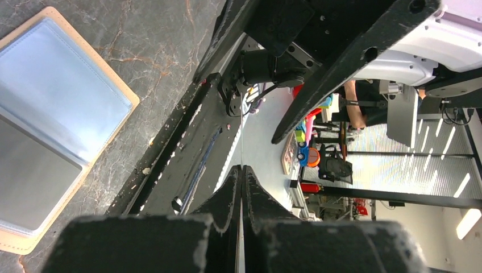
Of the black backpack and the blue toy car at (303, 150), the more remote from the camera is the black backpack.
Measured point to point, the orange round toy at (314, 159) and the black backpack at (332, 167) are 314.1 cm apart.
